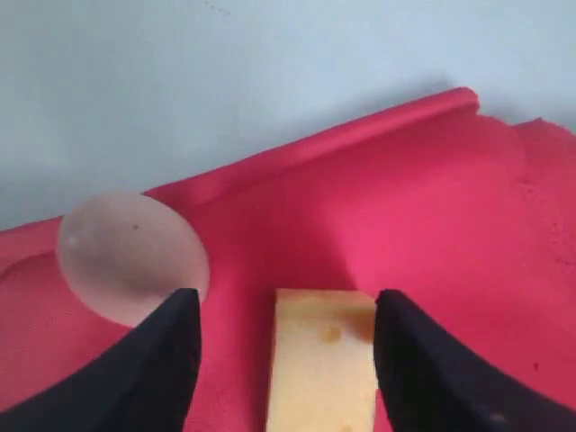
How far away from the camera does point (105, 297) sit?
0.134 metres

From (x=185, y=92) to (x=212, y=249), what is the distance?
0.288 ft

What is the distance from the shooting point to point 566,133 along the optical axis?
0.637 feet

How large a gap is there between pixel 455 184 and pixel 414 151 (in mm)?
22

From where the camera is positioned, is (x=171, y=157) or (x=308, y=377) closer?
(x=308, y=377)

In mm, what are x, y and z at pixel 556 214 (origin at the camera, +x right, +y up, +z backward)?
(110, -7, -182)

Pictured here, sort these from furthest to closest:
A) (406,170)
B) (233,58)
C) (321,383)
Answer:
1. (233,58)
2. (406,170)
3. (321,383)

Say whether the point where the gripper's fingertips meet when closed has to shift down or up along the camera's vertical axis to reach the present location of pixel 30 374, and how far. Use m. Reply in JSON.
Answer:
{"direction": "down", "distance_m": 0.028}

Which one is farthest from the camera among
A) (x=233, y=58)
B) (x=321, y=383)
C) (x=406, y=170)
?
(x=233, y=58)

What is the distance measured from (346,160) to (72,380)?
14.2cm

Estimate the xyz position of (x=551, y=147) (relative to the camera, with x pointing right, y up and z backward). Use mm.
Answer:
(113, 22, -191)

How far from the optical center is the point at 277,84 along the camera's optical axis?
0.223 meters

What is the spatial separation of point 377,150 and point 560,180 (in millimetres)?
75

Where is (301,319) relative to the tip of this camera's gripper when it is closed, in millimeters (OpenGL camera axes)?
(5, -3, -9)

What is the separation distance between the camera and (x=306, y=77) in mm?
225

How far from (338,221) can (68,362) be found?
11.0cm

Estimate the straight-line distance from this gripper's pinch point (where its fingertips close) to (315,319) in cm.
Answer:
1.3

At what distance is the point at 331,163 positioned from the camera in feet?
0.635

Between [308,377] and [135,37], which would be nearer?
[308,377]

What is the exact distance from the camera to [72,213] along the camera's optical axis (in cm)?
14.9

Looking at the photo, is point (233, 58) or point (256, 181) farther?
point (233, 58)

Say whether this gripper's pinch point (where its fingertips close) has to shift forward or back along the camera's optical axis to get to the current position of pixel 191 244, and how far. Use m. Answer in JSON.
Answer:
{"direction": "forward", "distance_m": 0.030}

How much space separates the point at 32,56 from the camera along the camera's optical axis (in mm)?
225

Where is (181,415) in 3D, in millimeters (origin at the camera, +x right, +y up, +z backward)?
(-24, -49, -102)

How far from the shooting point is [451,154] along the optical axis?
0.629 ft

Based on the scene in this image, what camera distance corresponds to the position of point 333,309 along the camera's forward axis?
0.422 ft

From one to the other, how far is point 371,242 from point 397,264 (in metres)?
0.013
